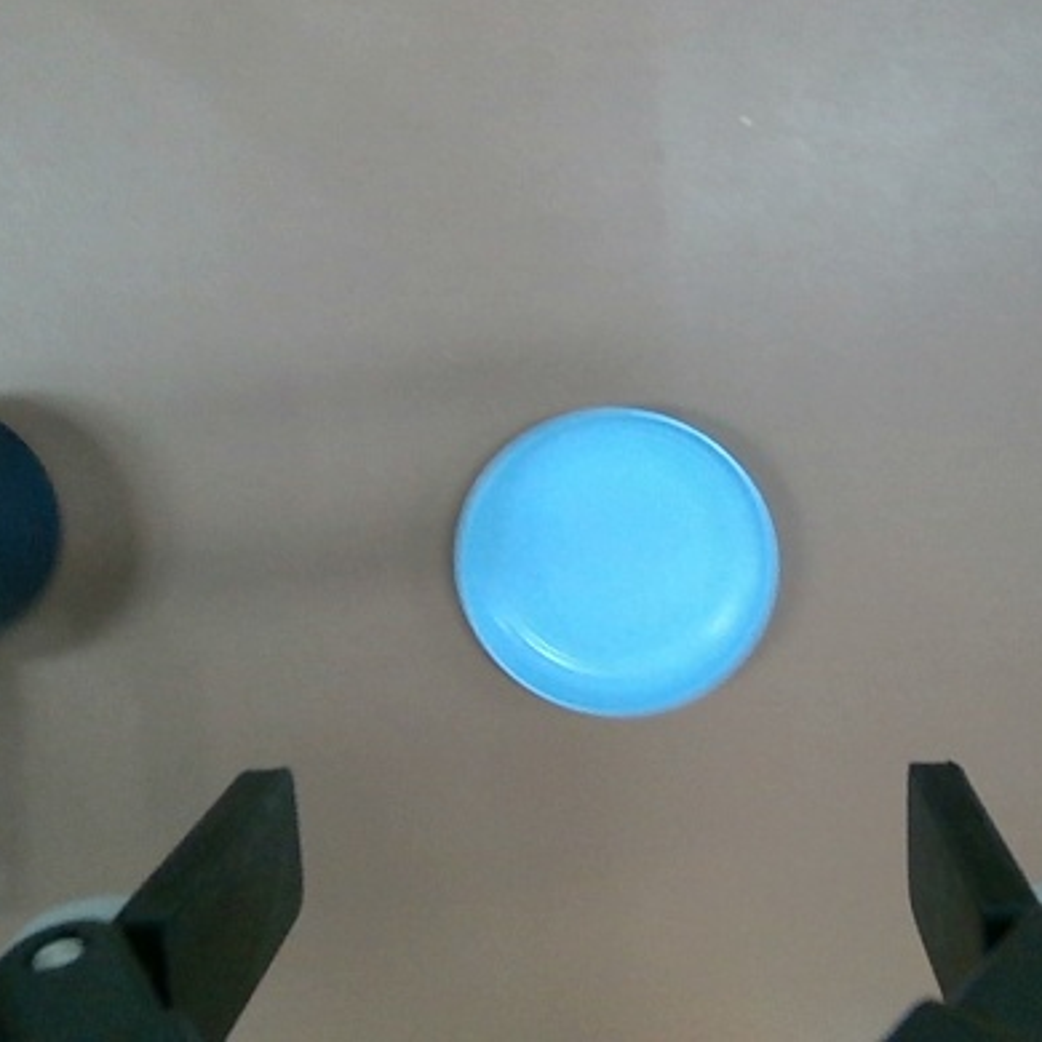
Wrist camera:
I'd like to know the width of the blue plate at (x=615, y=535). 20cm.
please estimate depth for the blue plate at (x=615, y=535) 66cm.
